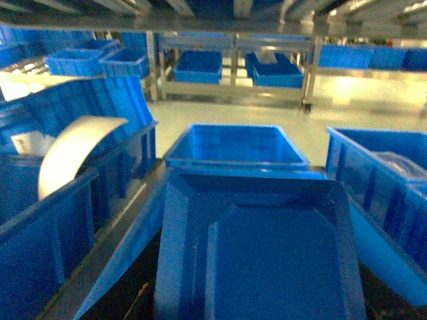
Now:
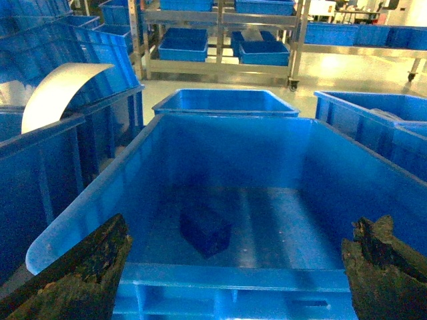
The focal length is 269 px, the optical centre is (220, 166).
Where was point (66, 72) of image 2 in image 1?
[81, 126]
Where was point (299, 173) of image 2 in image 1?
hidden
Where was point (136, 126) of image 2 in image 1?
[149, 158]
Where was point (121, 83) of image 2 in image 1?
[135, 122]
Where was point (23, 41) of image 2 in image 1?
[45, 97]
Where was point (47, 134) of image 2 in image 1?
[61, 197]
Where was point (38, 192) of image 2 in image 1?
[50, 253]
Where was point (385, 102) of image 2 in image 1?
[399, 141]
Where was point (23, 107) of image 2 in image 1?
[42, 157]
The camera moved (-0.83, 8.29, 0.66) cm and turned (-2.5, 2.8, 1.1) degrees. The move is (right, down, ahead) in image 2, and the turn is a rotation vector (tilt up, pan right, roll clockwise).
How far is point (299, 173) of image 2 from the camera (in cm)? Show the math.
Same point in image 1: hidden, so can't triangulate
Depth ≈ 56.8 cm
